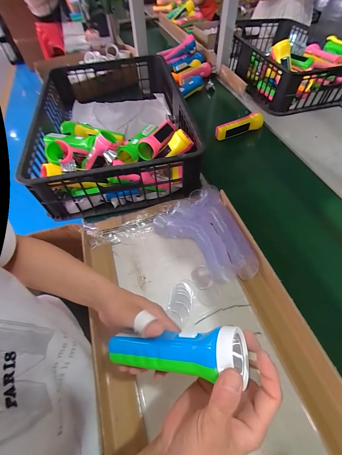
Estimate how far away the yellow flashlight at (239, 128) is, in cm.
70.3
